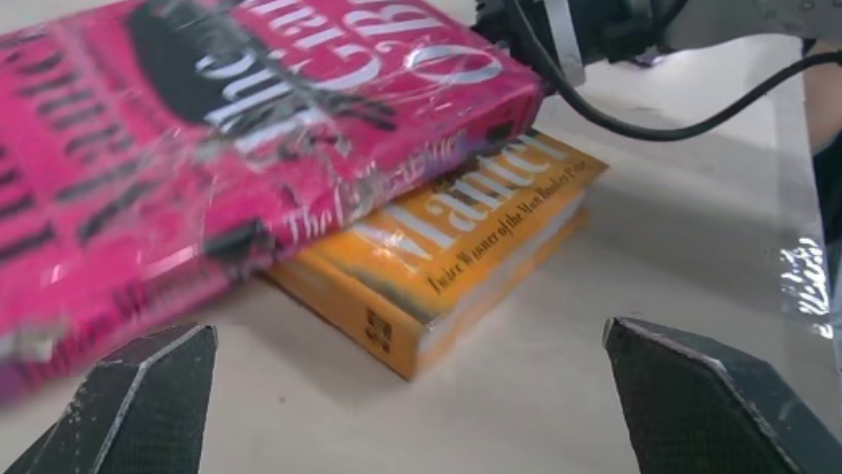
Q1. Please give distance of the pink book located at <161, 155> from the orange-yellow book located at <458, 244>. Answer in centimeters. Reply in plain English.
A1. That's roughly 10.9 cm.

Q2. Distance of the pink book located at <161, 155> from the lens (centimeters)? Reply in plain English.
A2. Looks like 21.7 cm.

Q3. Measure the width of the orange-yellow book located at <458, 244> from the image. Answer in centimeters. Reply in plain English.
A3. Close to 5.4 cm.

